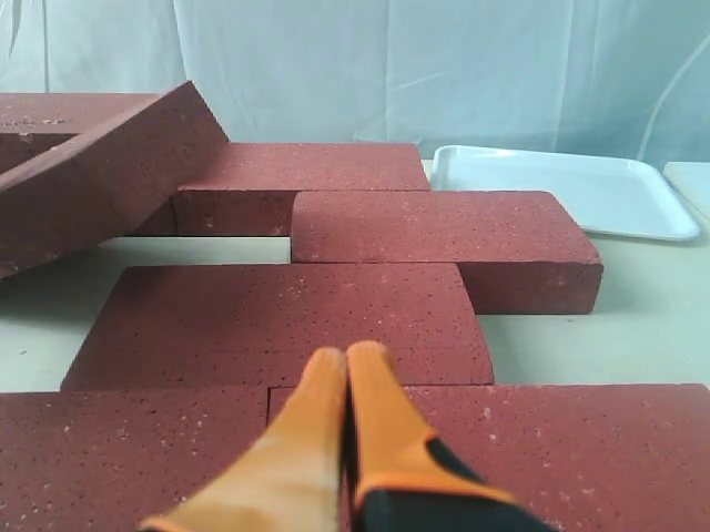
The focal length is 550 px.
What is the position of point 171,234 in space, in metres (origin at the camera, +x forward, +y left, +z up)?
(0.513, 0.170, 0.008)

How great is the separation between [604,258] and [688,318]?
90 mm

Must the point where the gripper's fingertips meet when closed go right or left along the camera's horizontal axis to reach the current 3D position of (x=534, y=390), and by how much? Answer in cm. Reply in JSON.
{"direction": "right", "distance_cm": 9.6}

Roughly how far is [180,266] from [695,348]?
1.238ft

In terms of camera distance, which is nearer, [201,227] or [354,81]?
[201,227]

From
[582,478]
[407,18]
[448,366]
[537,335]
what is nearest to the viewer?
[582,478]

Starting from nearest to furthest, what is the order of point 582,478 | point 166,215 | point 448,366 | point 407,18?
point 582,478 → point 448,366 → point 166,215 → point 407,18

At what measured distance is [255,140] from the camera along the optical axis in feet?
2.284

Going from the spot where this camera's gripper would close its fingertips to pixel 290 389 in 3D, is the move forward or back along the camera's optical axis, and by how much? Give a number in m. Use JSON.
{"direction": "forward", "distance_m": 0.170}

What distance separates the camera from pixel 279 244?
511 mm

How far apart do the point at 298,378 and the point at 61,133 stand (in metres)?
0.313

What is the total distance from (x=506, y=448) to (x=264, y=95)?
525mm

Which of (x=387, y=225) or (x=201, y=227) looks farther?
(x=201, y=227)

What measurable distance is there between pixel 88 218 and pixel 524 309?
1.028ft

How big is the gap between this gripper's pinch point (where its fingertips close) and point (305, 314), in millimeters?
230

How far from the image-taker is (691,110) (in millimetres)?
689

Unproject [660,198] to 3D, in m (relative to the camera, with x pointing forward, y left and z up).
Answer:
(0.599, -0.333, 0.048)

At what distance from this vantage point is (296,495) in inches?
2.57

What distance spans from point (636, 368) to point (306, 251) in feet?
0.812

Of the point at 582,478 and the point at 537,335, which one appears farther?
the point at 537,335

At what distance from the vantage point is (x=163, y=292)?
1.192 feet

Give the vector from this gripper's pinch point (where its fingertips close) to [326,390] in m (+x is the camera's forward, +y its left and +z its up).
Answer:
(-0.026, 0.004, 0.006)

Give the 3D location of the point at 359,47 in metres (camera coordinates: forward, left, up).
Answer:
(0.645, -0.008, 0.231)

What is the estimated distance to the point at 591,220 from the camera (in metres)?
0.562

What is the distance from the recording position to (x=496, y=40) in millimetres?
642

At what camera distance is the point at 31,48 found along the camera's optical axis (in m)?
0.623

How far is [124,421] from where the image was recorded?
271 millimetres
